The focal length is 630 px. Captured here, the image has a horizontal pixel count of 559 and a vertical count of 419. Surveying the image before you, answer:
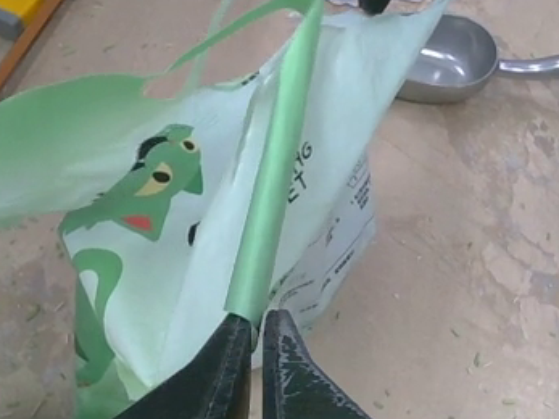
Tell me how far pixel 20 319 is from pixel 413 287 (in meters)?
0.267

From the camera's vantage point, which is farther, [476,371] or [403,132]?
[403,132]

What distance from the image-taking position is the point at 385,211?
467 mm

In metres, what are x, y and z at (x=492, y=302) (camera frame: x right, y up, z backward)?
(0.148, -0.065, -0.432)

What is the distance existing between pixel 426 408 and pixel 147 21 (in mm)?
396

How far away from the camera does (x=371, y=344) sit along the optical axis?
0.414 metres

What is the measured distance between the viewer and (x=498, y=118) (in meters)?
0.515

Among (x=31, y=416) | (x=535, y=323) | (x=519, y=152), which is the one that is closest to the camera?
(x=31, y=416)

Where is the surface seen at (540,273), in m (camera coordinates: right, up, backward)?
(0.188, -0.046, -0.444)

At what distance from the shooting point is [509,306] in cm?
43.0

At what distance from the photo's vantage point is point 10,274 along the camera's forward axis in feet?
1.419

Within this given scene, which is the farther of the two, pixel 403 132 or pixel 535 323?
pixel 403 132

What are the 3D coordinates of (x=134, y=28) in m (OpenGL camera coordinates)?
(-0.127, 0.159, -0.554)

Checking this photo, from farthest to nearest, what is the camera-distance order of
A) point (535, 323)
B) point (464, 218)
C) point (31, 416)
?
point (464, 218), point (535, 323), point (31, 416)

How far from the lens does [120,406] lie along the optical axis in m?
0.359

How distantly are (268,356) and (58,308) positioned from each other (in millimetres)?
343

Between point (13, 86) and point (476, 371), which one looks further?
point (13, 86)

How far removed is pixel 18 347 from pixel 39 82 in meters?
0.226

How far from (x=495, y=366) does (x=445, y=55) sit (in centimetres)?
27.2

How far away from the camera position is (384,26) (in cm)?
28.2

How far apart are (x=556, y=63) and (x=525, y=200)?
4.47 inches

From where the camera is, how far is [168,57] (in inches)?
21.22

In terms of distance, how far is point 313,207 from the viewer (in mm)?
217
